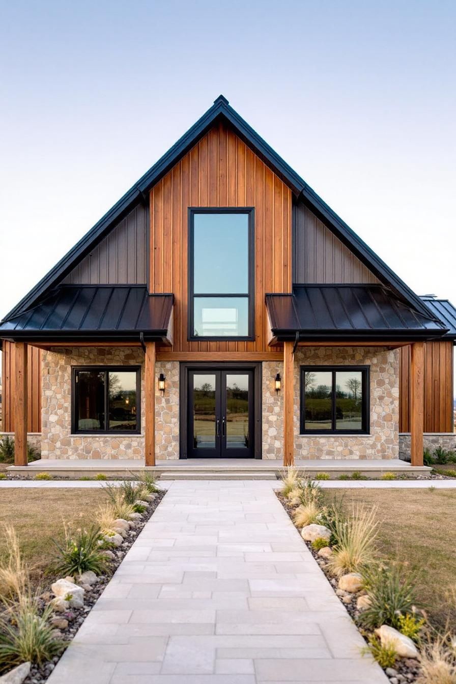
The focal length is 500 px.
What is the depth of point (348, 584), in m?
4.914
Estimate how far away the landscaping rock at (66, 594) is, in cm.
462.5
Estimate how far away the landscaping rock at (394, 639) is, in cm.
368.4
